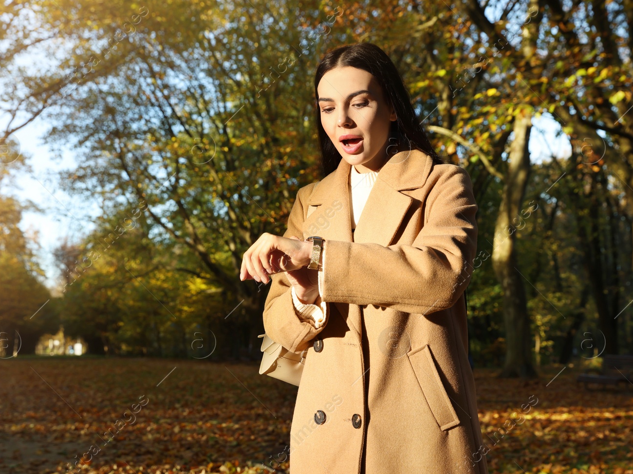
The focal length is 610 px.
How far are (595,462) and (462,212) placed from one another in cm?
684

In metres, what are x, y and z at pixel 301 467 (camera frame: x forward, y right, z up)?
(1.93, -0.05, -0.74)

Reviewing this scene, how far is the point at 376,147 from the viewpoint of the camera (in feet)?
6.53

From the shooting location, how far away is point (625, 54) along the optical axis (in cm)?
1523

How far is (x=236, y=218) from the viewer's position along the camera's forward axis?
50.5 feet

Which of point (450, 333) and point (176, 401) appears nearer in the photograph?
point (450, 333)

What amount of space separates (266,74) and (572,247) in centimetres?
2545

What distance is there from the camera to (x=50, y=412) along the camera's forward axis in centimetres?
1264

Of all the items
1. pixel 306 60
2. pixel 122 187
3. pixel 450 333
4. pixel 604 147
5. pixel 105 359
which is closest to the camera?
pixel 450 333

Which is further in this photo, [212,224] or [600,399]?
[212,224]

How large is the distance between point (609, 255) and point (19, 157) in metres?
29.6

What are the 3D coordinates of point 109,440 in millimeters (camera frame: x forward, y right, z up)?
(9096, -3138, -3097)

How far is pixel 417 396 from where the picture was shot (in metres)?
1.74

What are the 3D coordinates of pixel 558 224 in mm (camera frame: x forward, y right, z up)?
(35607, 13970, 696)

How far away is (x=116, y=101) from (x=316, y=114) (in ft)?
49.6

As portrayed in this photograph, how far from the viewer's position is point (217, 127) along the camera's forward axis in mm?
15482

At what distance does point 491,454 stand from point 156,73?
39.6 ft

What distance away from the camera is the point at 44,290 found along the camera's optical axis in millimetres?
46417

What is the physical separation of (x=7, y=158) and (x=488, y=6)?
12.9 metres

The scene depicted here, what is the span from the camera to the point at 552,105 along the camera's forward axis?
8121mm

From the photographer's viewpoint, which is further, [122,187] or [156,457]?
[122,187]

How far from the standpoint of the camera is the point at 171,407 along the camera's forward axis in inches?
515

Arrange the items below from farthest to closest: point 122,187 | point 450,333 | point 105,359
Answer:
point 105,359 > point 122,187 > point 450,333
